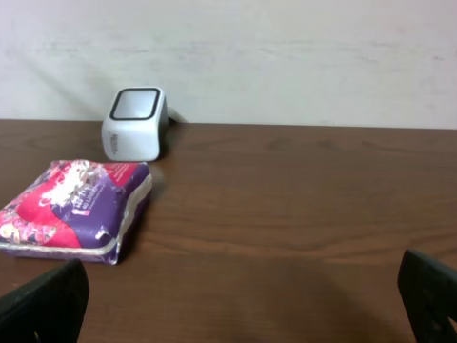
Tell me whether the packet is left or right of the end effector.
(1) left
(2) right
(1)
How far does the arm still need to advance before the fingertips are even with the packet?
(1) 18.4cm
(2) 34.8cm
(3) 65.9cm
(1)
